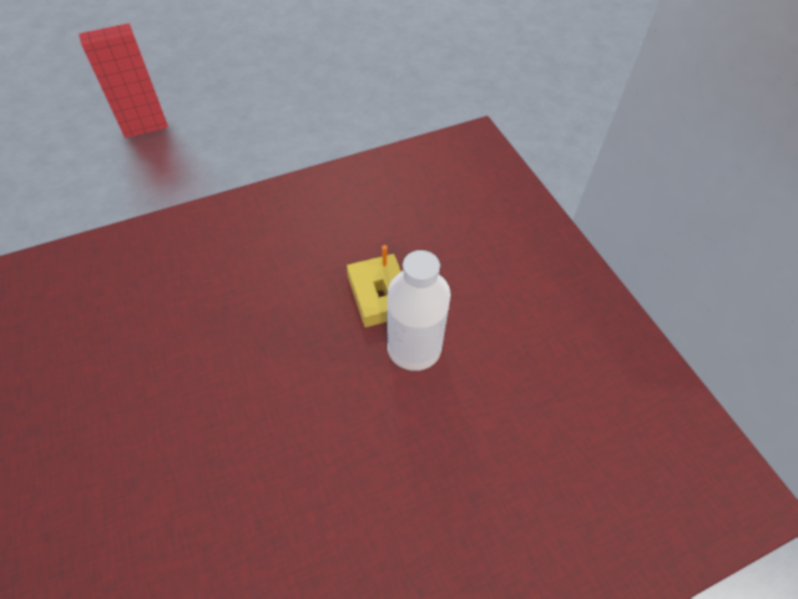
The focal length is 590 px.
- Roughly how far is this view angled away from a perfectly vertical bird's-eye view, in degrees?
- 34 deg
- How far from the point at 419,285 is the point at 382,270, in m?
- 0.15 metres
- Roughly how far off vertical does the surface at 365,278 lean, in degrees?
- 89 deg
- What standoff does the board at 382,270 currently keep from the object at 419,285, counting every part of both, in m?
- 0.01 metres
